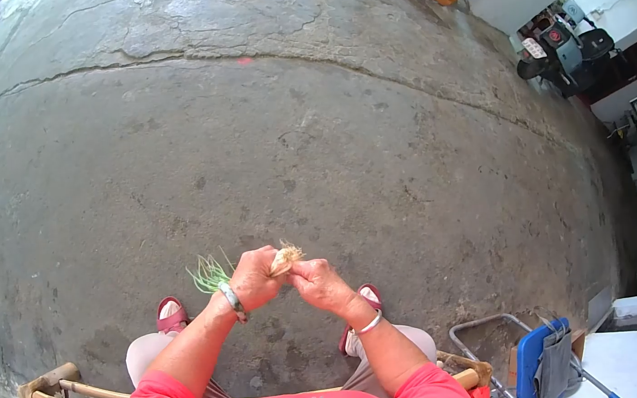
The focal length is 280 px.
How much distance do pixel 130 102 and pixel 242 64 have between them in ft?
1.568

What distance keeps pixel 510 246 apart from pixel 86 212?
1825 millimetres

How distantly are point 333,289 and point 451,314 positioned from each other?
2.749 feet

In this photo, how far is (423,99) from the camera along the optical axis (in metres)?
1.267

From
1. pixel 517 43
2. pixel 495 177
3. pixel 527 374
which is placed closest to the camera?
pixel 527 374

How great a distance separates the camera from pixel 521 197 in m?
1.298

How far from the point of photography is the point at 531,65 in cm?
159.0

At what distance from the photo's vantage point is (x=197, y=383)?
0.296 metres

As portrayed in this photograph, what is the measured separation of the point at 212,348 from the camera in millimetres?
328

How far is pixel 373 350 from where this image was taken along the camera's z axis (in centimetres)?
38.5

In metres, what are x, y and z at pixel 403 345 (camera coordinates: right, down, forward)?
(0.129, 0.227, 0.380)

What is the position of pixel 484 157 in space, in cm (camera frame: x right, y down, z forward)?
(86.1, -22.8, 126.9)

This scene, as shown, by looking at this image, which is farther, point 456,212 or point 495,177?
point 495,177

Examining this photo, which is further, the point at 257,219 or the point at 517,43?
the point at 517,43

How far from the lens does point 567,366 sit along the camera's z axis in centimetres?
57.7

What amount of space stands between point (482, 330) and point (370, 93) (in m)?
1.187

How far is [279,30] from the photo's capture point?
113.9cm

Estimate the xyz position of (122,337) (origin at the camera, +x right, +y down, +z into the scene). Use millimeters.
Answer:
(-629, 420, 640)

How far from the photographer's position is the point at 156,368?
10.85 inches

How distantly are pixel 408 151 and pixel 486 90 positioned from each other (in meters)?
0.992

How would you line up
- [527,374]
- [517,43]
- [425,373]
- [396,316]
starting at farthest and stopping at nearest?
1. [517,43]
2. [396,316]
3. [527,374]
4. [425,373]

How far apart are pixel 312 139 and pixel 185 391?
0.891 metres

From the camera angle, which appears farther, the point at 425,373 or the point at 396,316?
the point at 396,316
